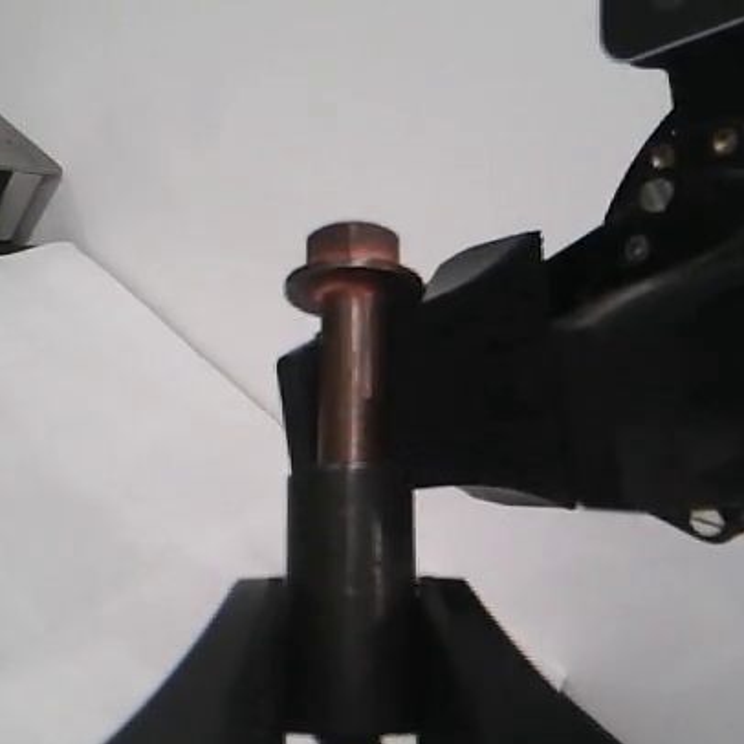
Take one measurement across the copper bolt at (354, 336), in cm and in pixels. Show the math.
Physical size ~ 3.5 cm
Opposite edges: (354, 222), (354, 464)
Apparent size = 464 - 222 = 242 px
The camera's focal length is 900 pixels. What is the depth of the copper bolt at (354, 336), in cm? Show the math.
Depth = focal length * physical size / apparent size = 900 * 3.5 / 242 = 13.0 cm
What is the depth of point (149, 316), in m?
0.782
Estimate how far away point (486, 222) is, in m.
0.680
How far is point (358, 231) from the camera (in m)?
0.128
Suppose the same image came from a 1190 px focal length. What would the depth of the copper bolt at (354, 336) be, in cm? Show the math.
Depth = focal length * physical size / apparent size = 1190 * 3.5 / 242 = 17.2 cm
